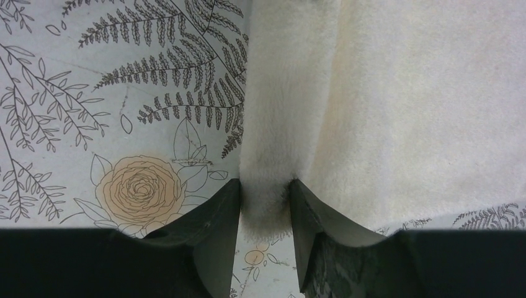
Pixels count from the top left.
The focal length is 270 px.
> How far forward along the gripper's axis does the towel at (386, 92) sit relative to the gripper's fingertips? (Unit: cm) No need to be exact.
4 cm.
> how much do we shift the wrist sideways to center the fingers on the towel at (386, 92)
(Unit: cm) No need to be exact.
Right: 7 cm.
